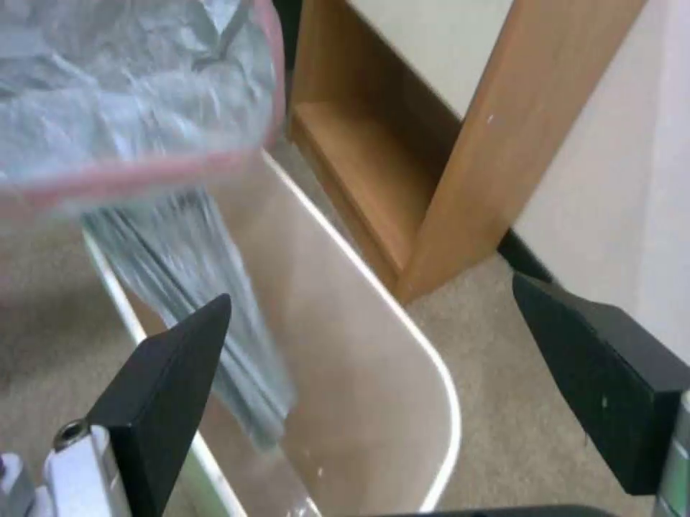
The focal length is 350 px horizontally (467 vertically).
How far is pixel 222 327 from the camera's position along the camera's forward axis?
0.117 meters

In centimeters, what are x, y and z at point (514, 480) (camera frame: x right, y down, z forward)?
(25.0, 24.4, 51.2)

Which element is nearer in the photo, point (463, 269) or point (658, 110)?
point (658, 110)

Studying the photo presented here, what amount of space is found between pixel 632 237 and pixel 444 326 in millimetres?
329

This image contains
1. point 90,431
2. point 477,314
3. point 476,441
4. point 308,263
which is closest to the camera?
point 90,431

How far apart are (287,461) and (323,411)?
0.469 ft

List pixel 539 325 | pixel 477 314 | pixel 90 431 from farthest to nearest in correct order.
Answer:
pixel 477 314 → pixel 539 325 → pixel 90 431

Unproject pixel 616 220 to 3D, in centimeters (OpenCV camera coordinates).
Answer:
(46.4, -5.2, 58.9)

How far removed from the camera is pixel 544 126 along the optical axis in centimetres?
54.1

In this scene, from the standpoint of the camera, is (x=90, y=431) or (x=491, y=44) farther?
(x=491, y=44)

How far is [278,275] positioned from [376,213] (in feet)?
1.130

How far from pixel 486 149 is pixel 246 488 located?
1.464ft

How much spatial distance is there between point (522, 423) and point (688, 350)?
10.76 inches

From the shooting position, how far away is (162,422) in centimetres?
8.1

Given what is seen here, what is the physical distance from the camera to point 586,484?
0.537 metres

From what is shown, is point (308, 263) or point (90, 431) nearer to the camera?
point (90, 431)

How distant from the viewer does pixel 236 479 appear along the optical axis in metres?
0.424

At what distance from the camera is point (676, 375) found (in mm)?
73

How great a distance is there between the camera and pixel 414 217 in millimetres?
647

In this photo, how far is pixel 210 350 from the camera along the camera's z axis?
0.357 ft

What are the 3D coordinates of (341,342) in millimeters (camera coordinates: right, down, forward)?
(-3, 49, 285)

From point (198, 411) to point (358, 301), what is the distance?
0.551 feet

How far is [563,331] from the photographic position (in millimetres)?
98
